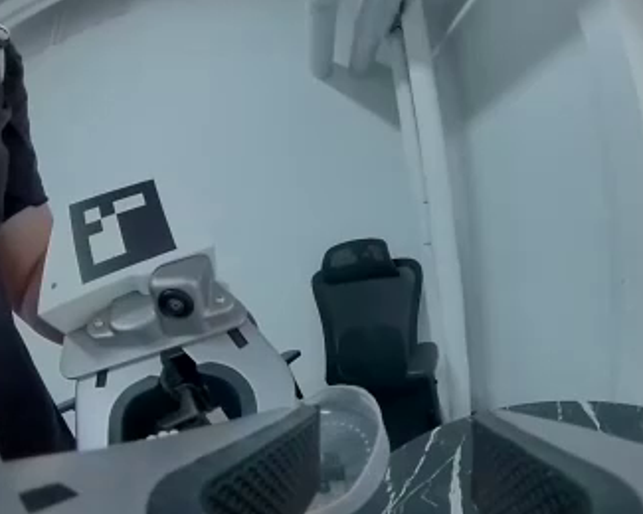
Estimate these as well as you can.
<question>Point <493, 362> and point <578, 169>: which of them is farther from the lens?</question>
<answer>Point <493, 362>.</answer>
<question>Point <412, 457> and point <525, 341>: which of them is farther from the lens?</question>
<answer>Point <525, 341>.</answer>
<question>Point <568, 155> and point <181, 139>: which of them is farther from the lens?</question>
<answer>Point <181, 139>.</answer>
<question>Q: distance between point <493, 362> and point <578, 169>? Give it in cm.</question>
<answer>84.2 cm.</answer>
